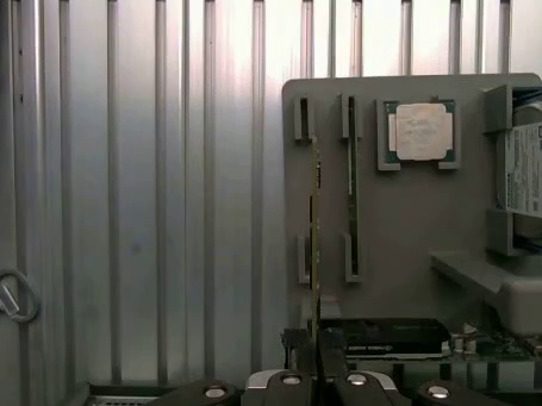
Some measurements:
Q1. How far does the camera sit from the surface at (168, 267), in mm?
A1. It's 387 mm away.

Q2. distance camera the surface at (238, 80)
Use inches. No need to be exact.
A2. Roughly 15 in from the viewpoint.

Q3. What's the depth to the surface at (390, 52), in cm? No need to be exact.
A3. I'd say 37 cm.

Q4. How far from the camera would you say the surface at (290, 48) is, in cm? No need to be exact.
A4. The depth is 37 cm.

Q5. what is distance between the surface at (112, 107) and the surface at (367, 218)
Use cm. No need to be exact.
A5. Estimated: 22 cm.

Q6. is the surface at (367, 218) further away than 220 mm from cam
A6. Yes.

